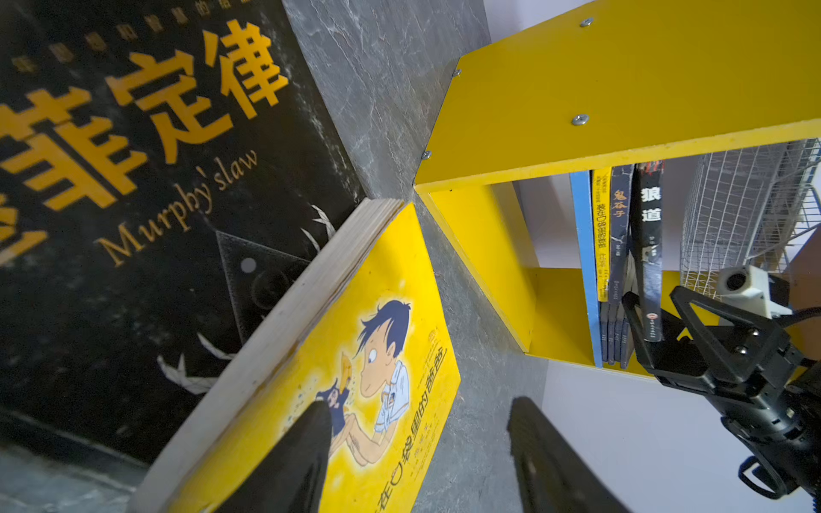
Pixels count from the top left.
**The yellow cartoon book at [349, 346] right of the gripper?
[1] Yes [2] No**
2

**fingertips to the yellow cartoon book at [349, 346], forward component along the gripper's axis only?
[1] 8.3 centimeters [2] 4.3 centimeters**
2

